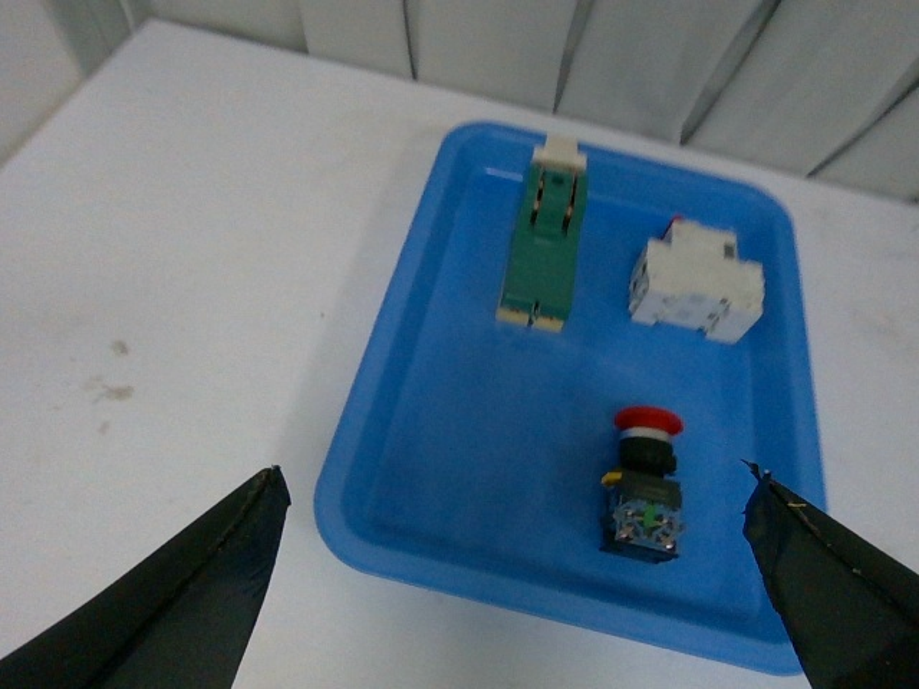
In this shot, which object is closer to the gripper's fingertips, the button or the green-topped beige block at (547,236)?
Answer:
button
Up or down: where is the white terminal block at (697,280) in the image relative to the button?
Answer:
up
Keeping the gripper fixed, does the blue tray at (431,474) need to slide rightward to come in line with it? Return a boolean.
Answer:
true
Please say which way the white terminal block at (697,280) must be moved horizontally for it to be centred in this photo.
Answer:
left
